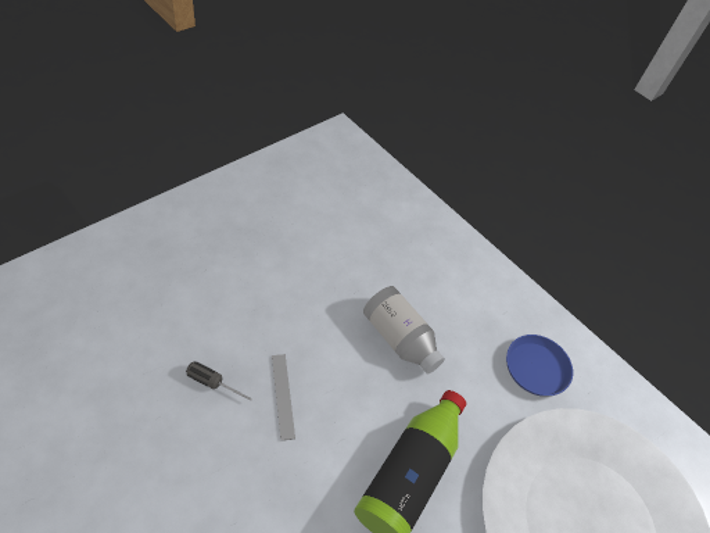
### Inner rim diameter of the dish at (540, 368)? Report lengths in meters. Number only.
0.09

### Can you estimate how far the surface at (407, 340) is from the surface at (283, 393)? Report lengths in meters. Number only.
0.17

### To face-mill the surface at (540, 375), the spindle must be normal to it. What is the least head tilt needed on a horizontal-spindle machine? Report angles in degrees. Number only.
90

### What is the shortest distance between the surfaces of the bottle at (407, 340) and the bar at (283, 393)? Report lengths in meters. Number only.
0.12

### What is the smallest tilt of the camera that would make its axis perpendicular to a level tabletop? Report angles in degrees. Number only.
37

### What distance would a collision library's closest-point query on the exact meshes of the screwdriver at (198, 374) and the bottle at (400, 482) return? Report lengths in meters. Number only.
0.17

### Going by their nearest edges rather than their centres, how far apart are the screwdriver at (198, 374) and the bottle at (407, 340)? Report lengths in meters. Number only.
0.18

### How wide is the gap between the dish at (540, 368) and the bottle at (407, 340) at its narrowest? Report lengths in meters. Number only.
0.09

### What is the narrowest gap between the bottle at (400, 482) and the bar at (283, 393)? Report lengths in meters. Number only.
0.11

